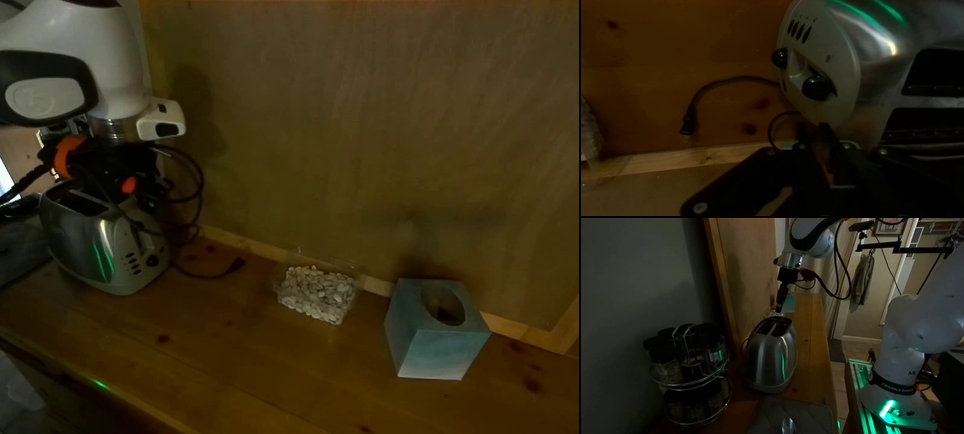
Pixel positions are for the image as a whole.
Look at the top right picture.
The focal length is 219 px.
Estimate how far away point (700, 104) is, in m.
0.339
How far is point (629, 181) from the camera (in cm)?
32.2
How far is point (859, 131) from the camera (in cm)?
18.6
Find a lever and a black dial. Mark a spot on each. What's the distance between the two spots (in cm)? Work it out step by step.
Lever: pixel (817, 88), depth ~ 17.9 cm
Black dial: pixel (780, 58), depth ~ 24.8 cm
Offset in the image plane ~ 4.9 cm
Depth offset = 24.8 - 17.9 = 6.9 cm
Total distance = sqrt(offset in the image plane**2 + depth offset**2) = sqrt(4.9**2 + 6.9**2) = 8.5 cm
